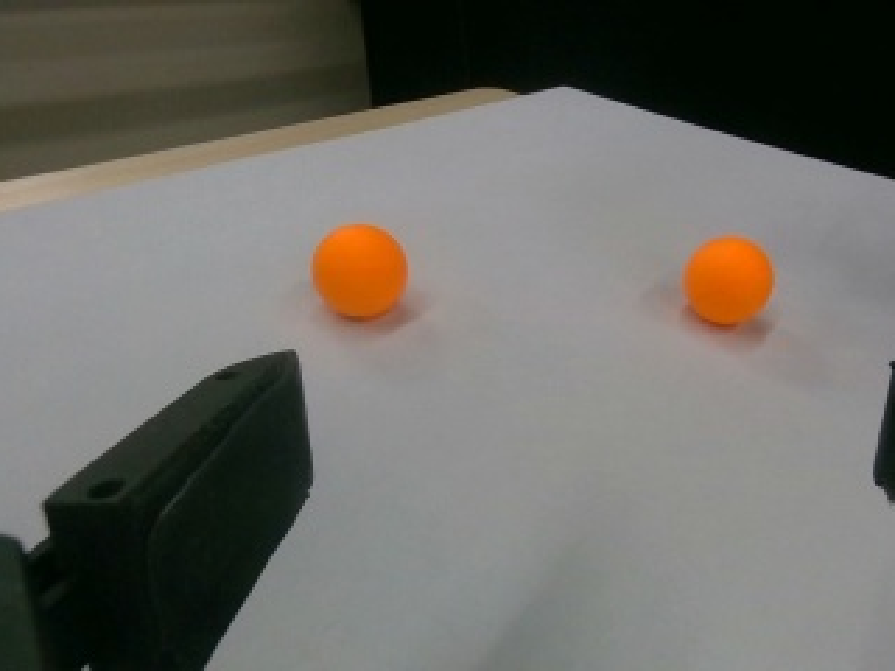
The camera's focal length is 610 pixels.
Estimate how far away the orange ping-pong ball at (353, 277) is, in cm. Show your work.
Actual size: about 3.8 cm
Opposite edges: (328, 303), (393, 238)
Size in pixels = sqrt((393 - 328)^2 + (303 - 238)^2) = 92 px
Distance = focal length * actual size / size in pixels = 610 * 3.8 / 92 = 25.2 cm
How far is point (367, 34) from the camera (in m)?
1.361
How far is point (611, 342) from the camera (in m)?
0.270
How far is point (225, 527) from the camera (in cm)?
6.7
